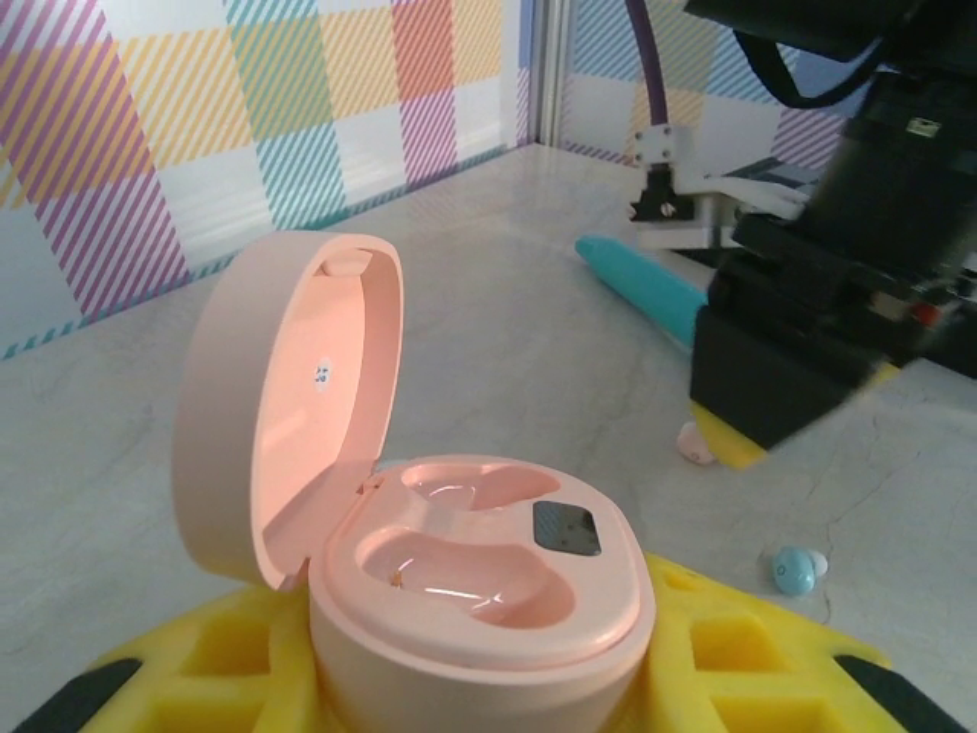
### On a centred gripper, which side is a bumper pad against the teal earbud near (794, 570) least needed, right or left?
left

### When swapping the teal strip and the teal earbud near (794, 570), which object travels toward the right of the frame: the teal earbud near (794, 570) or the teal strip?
the teal strip

